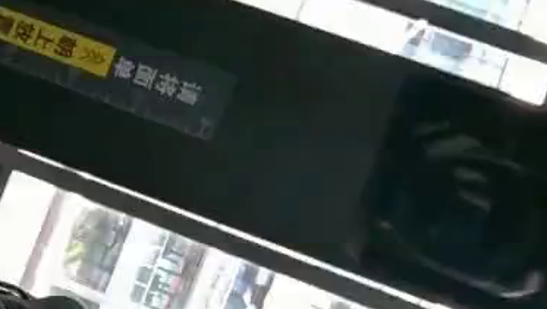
<question>How far away does the point at (119, 123) sit from the point where this was shot in mm? Number only.</question>
<answer>422</answer>
<question>how far is the point at (544, 169) from the point at (450, 213) in real life
Give it in mm. Number only.</question>
<answer>64</answer>
<question>Estimate depth: the point at (401, 186). Give it in mm. Number only.</question>
<answer>434</answer>
